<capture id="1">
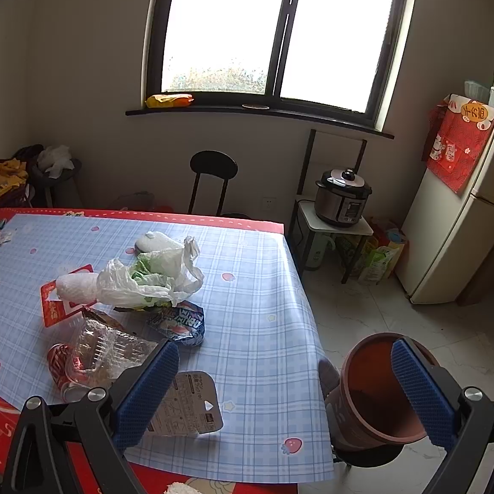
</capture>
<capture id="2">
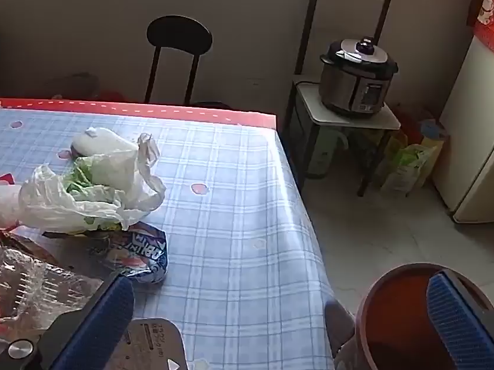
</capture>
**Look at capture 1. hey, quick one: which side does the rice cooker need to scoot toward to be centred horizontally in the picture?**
left

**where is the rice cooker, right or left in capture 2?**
right

